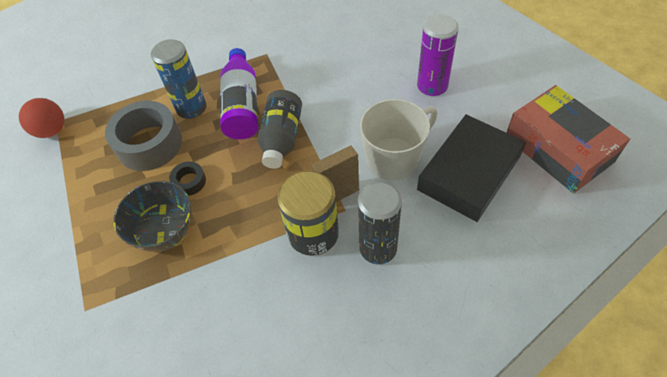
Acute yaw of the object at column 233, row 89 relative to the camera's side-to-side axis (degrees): 83
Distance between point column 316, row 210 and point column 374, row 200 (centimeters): 7.5
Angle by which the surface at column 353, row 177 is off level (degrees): 90
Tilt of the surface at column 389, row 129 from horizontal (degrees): 83
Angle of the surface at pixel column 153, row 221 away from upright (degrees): 90
